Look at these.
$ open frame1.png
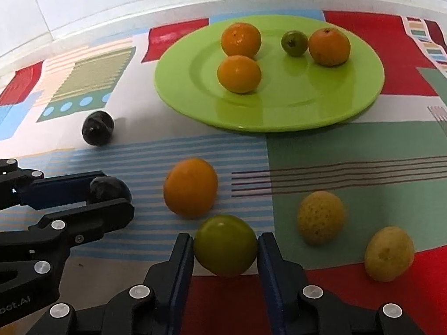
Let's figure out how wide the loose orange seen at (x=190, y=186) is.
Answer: 3.0 cm
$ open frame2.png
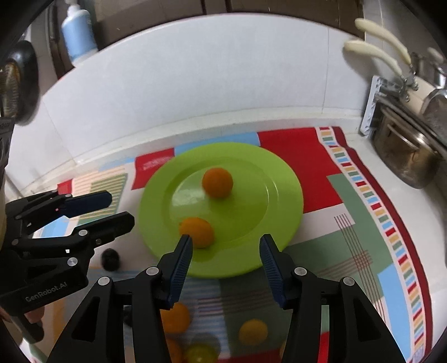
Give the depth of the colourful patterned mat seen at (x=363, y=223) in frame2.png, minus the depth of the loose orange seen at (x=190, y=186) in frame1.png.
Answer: 3.4 cm
